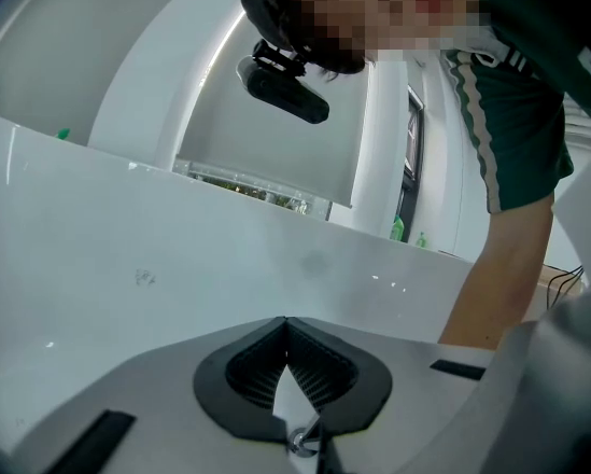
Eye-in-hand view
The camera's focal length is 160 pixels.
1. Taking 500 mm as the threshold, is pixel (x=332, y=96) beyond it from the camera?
yep
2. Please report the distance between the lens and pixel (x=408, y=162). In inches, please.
47.2 in
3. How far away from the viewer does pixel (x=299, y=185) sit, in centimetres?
61.7 cm
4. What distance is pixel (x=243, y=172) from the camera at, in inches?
20.2 in
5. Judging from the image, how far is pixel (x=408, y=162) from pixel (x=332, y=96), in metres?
0.999 m
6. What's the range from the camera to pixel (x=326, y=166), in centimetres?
66.4 cm
